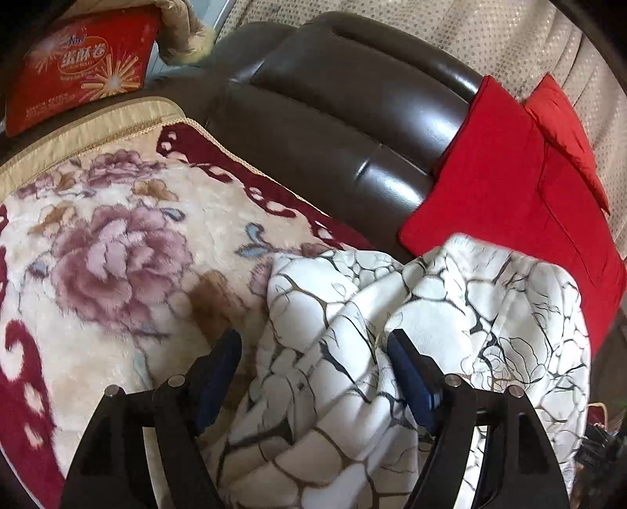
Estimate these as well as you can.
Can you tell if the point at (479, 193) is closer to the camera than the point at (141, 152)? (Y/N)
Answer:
N
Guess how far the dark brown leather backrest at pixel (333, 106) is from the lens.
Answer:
About 394 millimeters from the camera.
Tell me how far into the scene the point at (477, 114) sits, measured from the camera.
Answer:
320 millimeters, roughly.
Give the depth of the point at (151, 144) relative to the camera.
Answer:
285 millimeters, roughly.
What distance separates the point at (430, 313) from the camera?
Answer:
118 millimeters from the camera.
